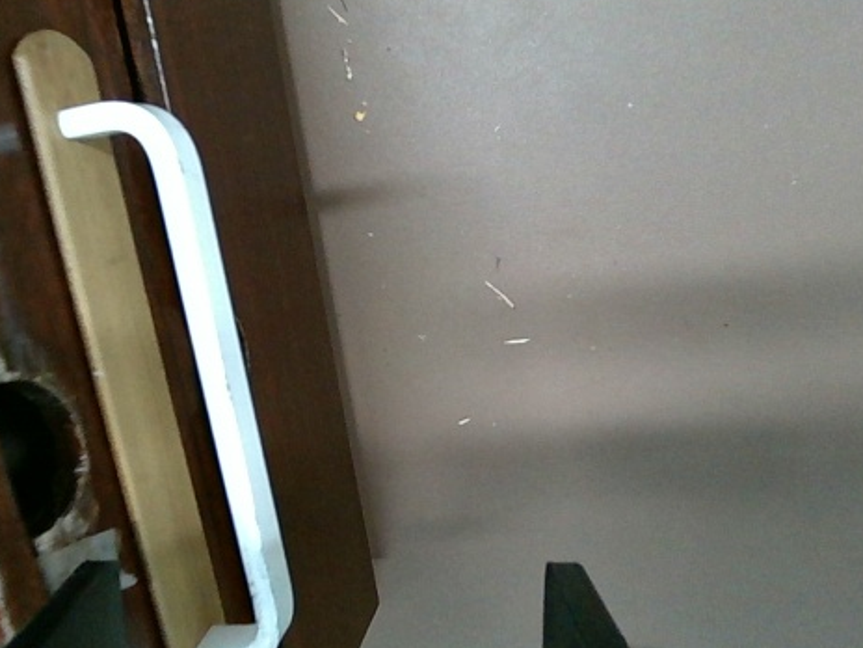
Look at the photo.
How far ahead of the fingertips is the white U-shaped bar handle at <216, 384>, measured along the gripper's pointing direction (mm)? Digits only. 31
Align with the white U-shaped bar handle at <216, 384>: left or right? left
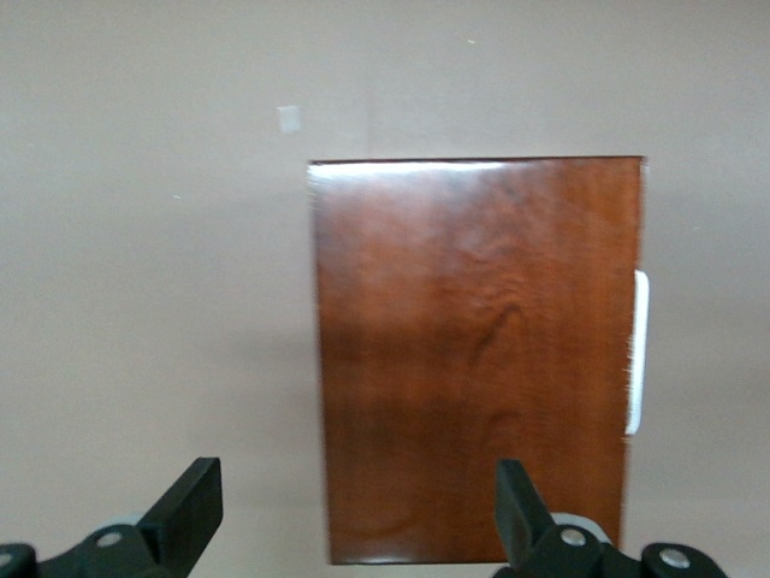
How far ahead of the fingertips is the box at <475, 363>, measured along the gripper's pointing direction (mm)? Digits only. 211
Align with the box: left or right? right
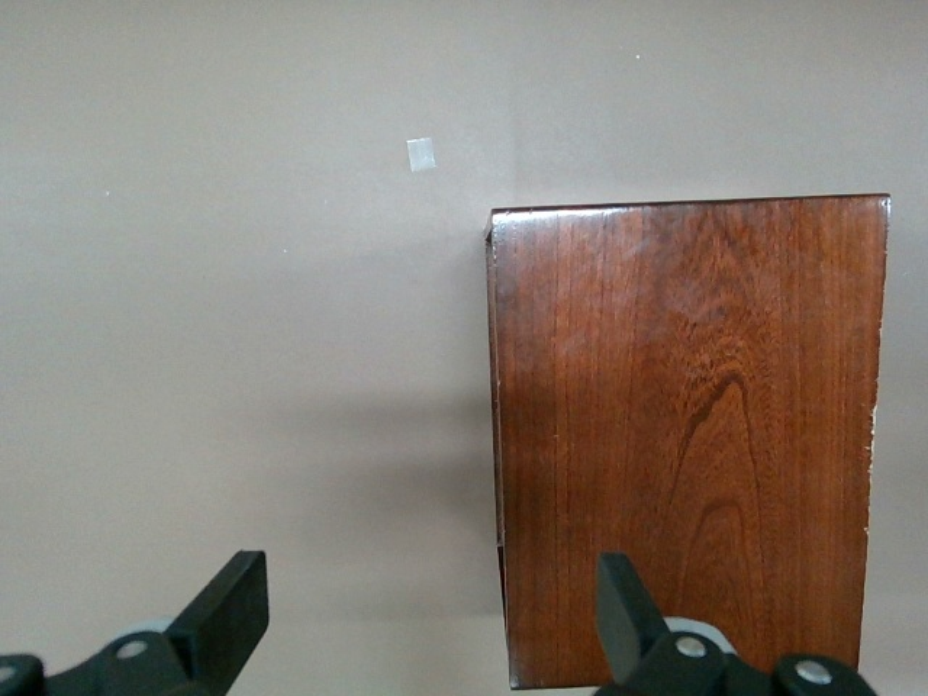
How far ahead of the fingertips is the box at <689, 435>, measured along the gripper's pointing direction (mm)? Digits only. 213
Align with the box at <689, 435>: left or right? right
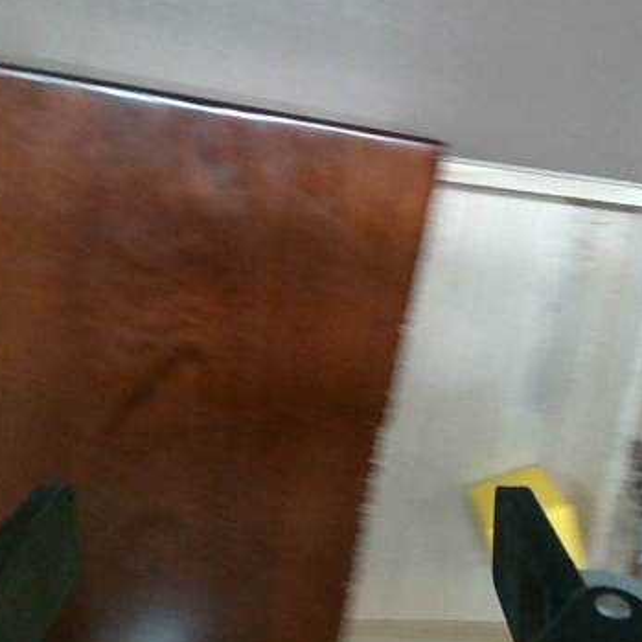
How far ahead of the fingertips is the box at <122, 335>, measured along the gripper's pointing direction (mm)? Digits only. 166
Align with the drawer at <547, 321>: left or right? right
